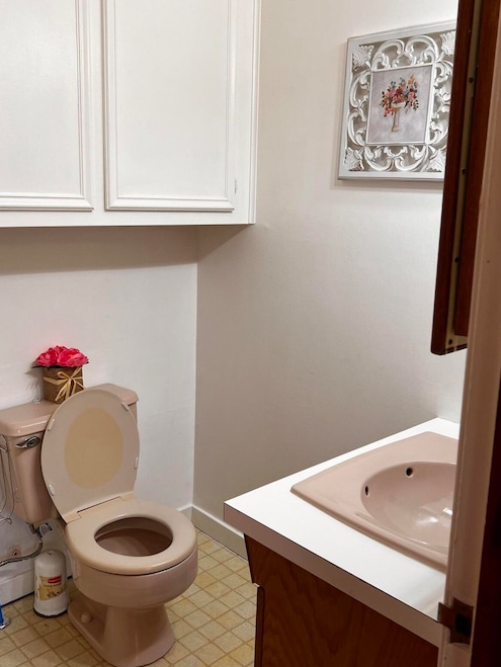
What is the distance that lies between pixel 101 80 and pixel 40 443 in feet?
3.59

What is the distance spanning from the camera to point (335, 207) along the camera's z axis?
1.97m

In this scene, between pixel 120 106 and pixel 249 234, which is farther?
pixel 249 234

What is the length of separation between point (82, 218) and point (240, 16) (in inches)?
33.9

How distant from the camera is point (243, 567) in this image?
245 cm

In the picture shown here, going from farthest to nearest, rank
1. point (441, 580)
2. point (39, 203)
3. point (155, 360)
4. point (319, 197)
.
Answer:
1. point (155, 360)
2. point (319, 197)
3. point (39, 203)
4. point (441, 580)

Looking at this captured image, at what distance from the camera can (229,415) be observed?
2.48m

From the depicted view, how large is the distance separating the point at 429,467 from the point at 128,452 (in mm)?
1089

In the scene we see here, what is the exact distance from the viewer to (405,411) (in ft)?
6.17

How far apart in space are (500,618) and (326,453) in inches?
63.7

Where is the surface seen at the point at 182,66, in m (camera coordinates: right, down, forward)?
(-0.21, -0.81, 1.93)

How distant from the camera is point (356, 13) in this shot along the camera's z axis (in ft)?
5.99

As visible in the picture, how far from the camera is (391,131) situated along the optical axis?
69.8 inches

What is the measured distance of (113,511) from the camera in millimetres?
2086

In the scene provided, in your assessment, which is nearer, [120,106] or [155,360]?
[120,106]

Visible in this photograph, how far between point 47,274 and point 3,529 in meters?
0.87

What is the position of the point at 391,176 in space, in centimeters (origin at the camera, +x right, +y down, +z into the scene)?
(39, -44, 179)

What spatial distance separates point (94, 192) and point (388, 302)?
903mm

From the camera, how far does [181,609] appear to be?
7.24 ft

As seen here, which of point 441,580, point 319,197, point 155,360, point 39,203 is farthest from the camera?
point 155,360

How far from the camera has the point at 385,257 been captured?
1.86m

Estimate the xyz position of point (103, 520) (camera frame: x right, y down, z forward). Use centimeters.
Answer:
(-47, 60, 203)

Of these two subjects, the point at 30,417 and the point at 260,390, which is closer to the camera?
the point at 30,417
